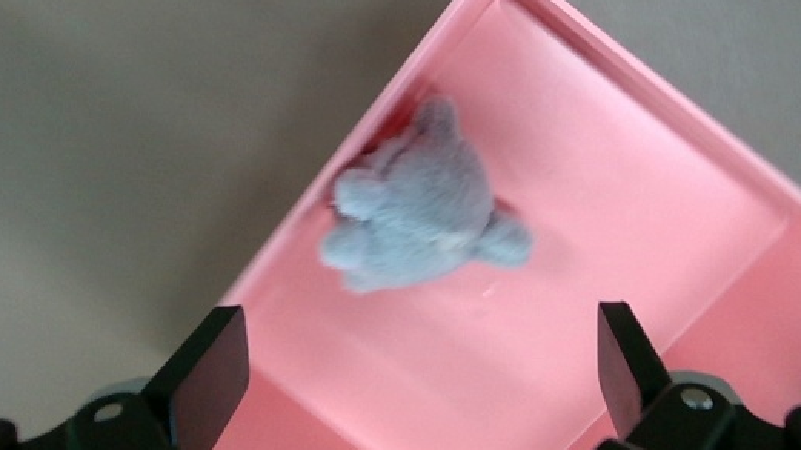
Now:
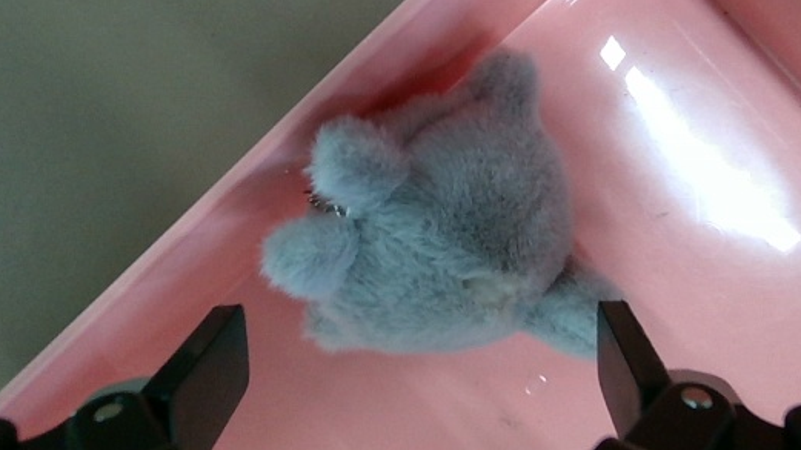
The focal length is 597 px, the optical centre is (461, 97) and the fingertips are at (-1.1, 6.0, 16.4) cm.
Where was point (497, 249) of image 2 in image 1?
[447, 221]
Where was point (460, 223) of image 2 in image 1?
[423, 212]
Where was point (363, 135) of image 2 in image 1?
[361, 179]
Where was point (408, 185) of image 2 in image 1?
[390, 198]
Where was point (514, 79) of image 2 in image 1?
[440, 117]
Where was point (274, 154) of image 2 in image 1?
[314, 197]
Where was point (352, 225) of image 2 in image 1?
[364, 225]
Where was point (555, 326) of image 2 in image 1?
[490, 253]
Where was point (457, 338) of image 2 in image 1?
[434, 272]
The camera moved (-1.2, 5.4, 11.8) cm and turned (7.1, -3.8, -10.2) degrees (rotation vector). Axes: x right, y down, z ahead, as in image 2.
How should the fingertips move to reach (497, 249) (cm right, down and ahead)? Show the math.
Same point in image 1: (447, 221)
Lens distortion: small
Without the rotation = (447, 221) rotated by (-7.1, 3.8, 10.2) degrees = (457, 299)
Disparity in y = 299 - 249 = 50 px
Pixels from centre = 299 - 97 = 202 px
Depth = (focal length * move down - pixels from centre * move ahead) / disparity = (597 * 5.4 - 202 * 11.8) / 50 = (3223.8 - 2383.6) / 50 = 840.2 / 50 = 16.8 cm
Right of the camera = (x - centre x) * depth / focal length = (497 - 461) * 16.8 / 597 = 1.0 cm
Down from the camera = (y - centre y) * depth / focal length = (249 - 97) * 16.8 / 597 = 4.3 cm
From the fingertips = (right, down, depth) - fingertips = (1.0, 4.3, 16.8) - (-1.1, 6.0, 16.4) = (2.1, -1.7, 0.4) cm
Between the fingers? maybe
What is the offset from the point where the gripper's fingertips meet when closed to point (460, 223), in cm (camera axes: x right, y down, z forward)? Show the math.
Same point in image 1: (423, 212)
Lens distortion: small
Without the rotation = (423, 212) rotated by (-7.1, 3.8, 10.2) degrees = (435, 285)
Disparity in y = 285 - 223 = 62 px
Pixels from centre = 285 - 97 = 188 px
Depth = (focal length * move down - pixels from centre * move ahead) / disparity = (597 * 5.4 - 188 * 11.8) / 62 = (3223.8 - 2218.4) / 62 = 1005.4 / 62 = 16.2 cm
Right of the camera = (x - centre x) * depth / focal length = (460 - 461) * 16.2 / 597 = 0.0 cm
Down from the camera = (y - centre y) * depth / focal length = (223 - 97) * 16.2 / 597 = 3.4 cm
From the fingertips = (right, down, depth) - fingertips = (0.0, 3.4, 16.2) - (-1.1, 6.0, 16.4) = (1.1, -2.6, -0.2) cm
Between the fingers? no
